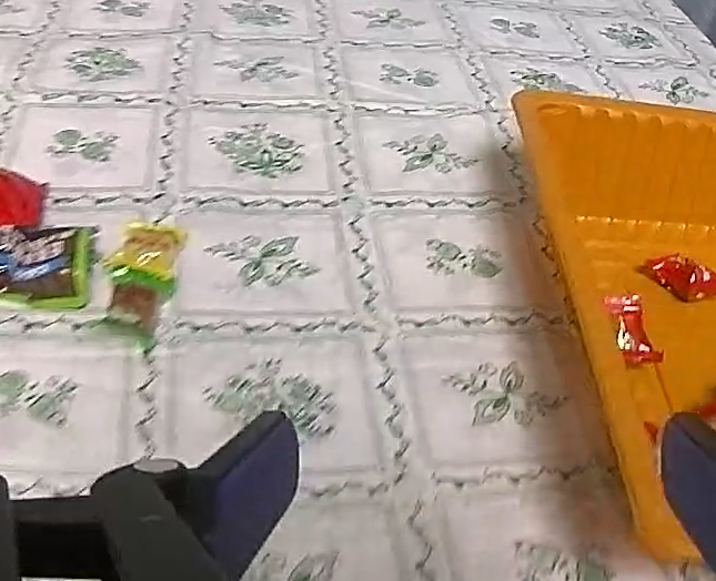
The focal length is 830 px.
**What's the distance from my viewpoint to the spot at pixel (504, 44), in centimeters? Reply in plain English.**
Its depth is about 59.2 centimeters.

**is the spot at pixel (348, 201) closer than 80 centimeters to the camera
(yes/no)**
Yes

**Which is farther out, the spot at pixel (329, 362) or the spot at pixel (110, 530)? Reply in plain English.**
The spot at pixel (329, 362) is the farther one.

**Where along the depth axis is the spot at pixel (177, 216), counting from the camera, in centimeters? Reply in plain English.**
The depth is 41.4 centimeters.

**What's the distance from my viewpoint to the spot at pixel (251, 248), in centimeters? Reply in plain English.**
The spot at pixel (251, 248) sits about 40.5 centimeters away.

